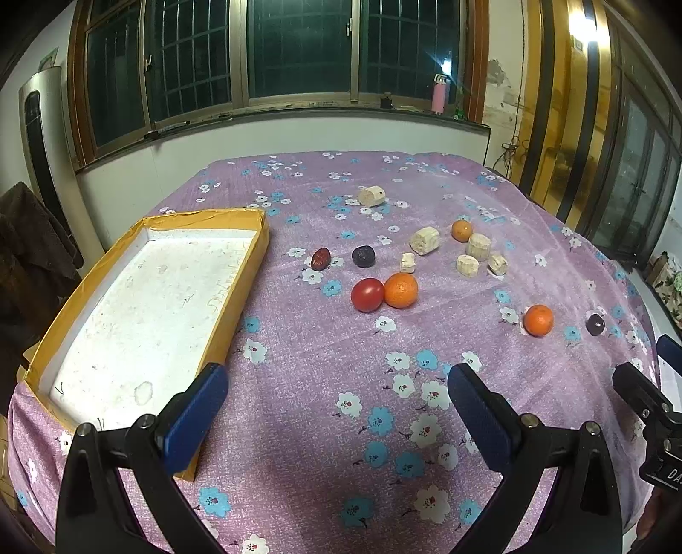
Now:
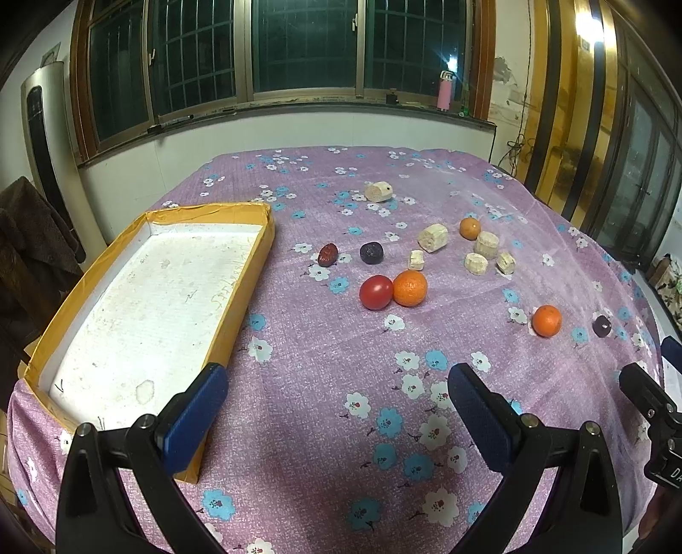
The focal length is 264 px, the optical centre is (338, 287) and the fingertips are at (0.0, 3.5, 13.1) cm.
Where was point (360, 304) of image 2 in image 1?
[352, 307]
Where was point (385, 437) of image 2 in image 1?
[376, 435]
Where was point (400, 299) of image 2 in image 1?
[391, 301]
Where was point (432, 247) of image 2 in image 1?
[424, 250]
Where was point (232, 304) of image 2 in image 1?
[227, 307]
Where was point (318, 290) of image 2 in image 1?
[311, 293]
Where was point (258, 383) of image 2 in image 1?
[252, 384]
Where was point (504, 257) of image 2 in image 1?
[496, 258]
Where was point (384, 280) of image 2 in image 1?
[375, 283]
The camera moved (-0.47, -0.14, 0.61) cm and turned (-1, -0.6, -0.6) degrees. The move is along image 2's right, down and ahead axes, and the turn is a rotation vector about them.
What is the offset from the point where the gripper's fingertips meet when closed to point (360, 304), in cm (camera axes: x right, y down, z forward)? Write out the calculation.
Same point in image 1: (352, 307)
Lens distortion: small
Without the rotation = (352, 307) rotated by (1, 0.6, 0.6) degrees = (355, 303)
Disparity in x = 355 - 360 = -5 px, too small to triangulate
Depth ≈ 24.1 cm
Right of the camera = (x - centre x) · depth / focal length = (360 - 338) · 24.1 / 264 = 2.0 cm
Down from the camera = (y - centre y) · depth / focal length = (304 - 287) · 24.1 / 264 = 1.6 cm
Offset = (right, down, depth) - fingertips = (2.0, 1.6, 24.1) - (0.0, 3.5, 13.1) = (2.0, -1.9, 11.0) cm
Between the fingers? no
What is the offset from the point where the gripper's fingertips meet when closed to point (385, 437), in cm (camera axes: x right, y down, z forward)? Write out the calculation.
Same point in image 1: (376, 435)
Lens distortion: too large to triangulate
Depth ≈ 15.3 cm
Right of the camera ≈ 3.1 cm
Down from the camera ≈ 9.9 cm
Offset = (right, down, depth) - fingertips = (3.1, 9.9, 15.3) - (0.0, 3.5, 13.1) = (3.1, 6.4, 2.2) cm
Between the fingers? no
